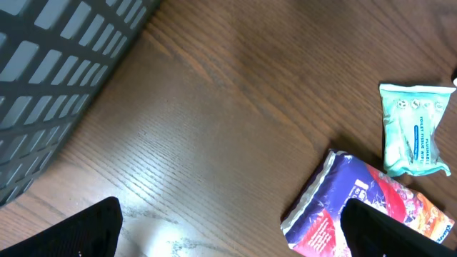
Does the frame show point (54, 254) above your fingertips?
No.
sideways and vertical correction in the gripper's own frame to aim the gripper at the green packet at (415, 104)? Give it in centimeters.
Right 23.5 cm and down 2.8 cm.
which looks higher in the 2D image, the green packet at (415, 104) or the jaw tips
The green packet at (415, 104).
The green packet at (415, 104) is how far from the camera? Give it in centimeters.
Around 29.1 cm.
